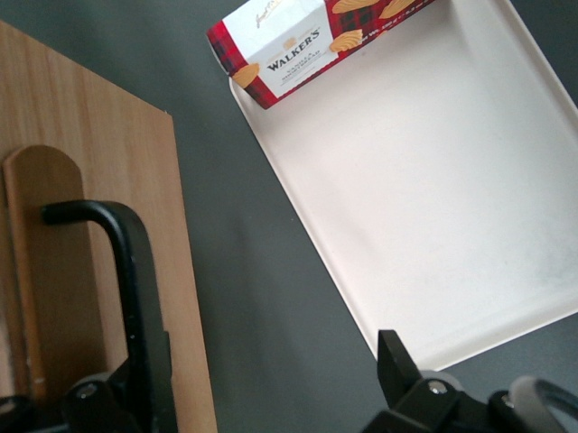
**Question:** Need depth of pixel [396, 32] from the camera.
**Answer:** About 0.343 m

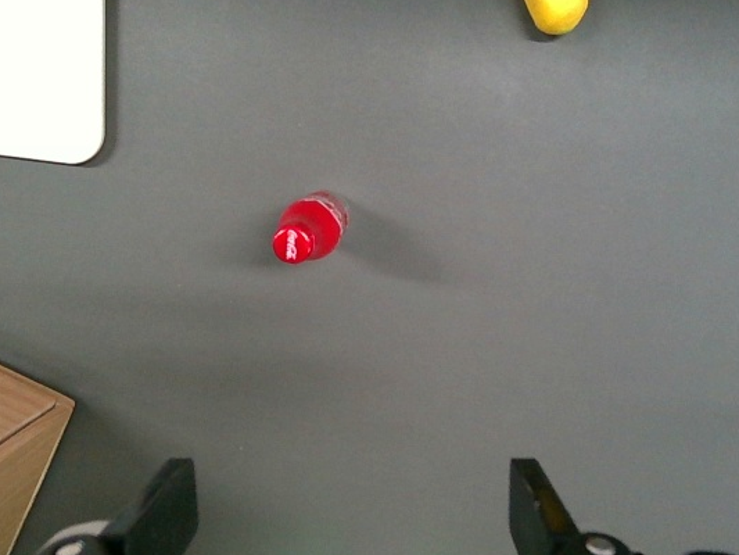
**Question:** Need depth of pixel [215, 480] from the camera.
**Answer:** About 0.629 m

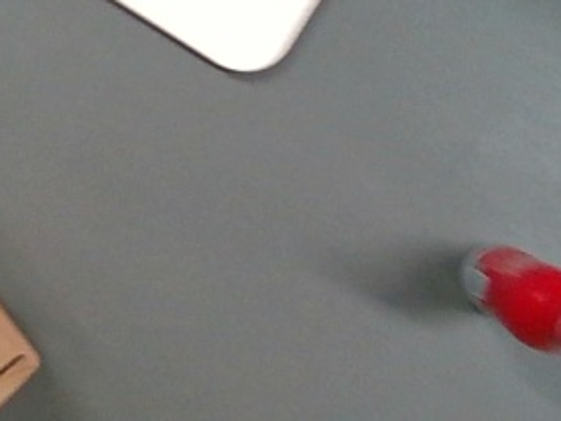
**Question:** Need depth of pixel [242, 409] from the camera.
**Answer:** About 0.610 m

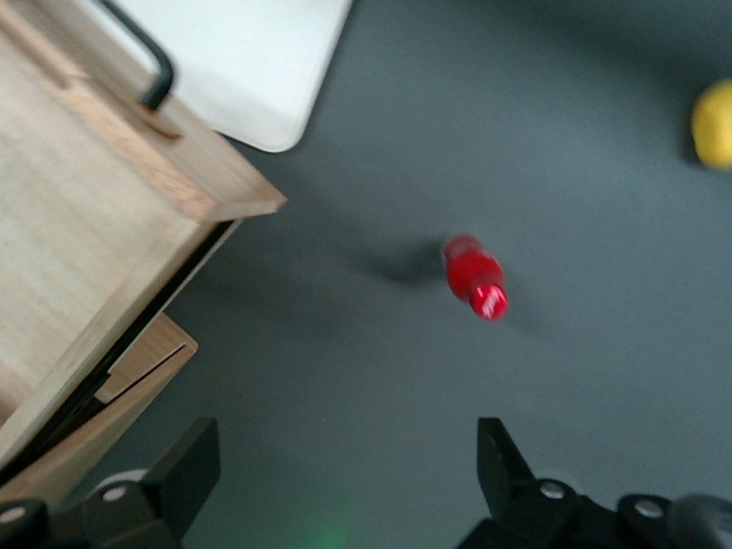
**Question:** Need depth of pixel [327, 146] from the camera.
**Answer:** About 0.508 m

